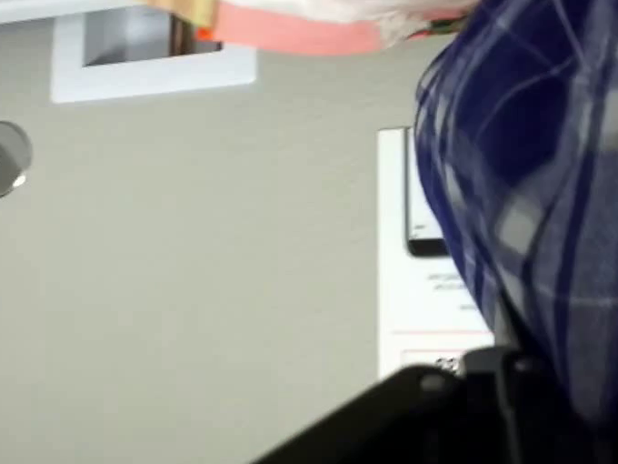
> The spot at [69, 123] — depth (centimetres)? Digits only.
91.1
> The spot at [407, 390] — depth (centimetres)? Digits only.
11.5
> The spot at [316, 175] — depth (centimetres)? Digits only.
77.4
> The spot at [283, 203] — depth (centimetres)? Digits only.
78.4
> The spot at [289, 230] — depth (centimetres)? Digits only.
77.4
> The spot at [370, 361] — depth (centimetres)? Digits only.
71.1
